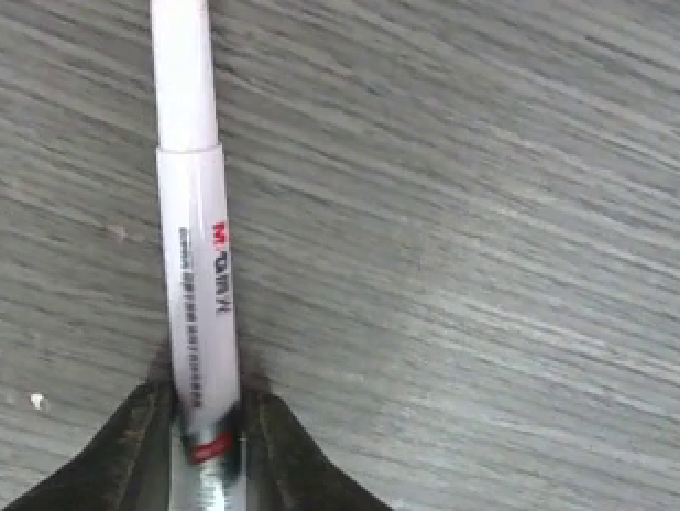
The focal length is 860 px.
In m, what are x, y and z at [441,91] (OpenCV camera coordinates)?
(0.015, -0.025, 0.135)

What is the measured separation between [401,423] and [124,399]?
4.9cm

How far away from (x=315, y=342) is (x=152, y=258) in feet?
0.10

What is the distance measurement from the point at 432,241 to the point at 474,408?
0.03 m

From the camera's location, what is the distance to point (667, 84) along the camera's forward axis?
14.1 cm

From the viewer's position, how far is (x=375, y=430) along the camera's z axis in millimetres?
154

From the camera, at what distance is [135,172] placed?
0.13 metres

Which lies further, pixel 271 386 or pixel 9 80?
pixel 271 386

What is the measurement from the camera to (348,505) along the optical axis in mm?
93

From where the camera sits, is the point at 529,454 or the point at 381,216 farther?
the point at 529,454

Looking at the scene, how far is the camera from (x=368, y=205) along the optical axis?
140mm

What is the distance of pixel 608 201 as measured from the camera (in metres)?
0.15

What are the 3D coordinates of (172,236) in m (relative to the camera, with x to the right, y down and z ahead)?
(-0.026, -0.003, 0.130)

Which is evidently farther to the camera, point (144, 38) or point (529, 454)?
point (529, 454)

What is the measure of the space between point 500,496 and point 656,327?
4.1 cm

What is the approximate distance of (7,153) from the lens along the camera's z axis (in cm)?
12.7

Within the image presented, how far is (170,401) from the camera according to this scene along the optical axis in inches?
5.50

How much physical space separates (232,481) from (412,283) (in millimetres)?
46

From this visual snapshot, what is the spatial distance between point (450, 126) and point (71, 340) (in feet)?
0.23

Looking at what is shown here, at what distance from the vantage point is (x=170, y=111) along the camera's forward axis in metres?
0.12

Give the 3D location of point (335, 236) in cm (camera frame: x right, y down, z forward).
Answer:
(-0.1, -0.3, 14.1)
